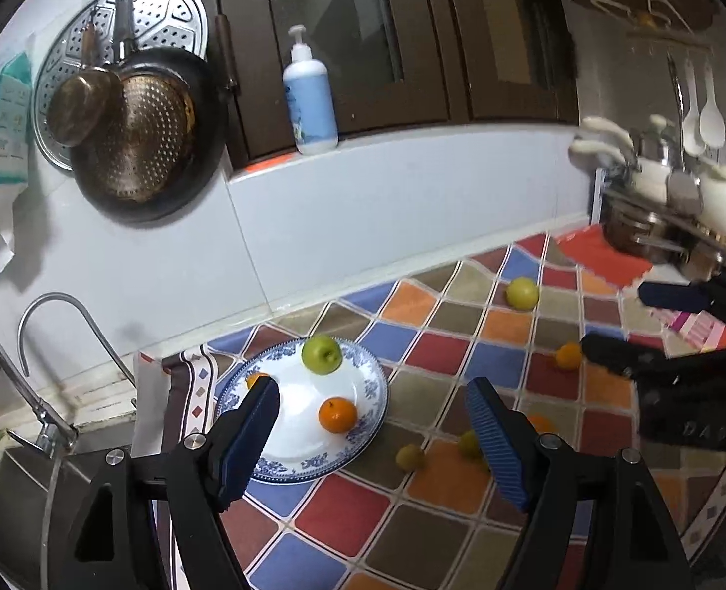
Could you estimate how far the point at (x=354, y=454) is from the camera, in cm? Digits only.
26.6
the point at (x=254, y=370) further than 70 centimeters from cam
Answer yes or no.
No.
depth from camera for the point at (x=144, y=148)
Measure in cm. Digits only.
24.9
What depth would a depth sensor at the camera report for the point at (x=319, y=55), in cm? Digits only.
35.8
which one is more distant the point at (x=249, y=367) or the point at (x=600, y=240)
point at (x=600, y=240)
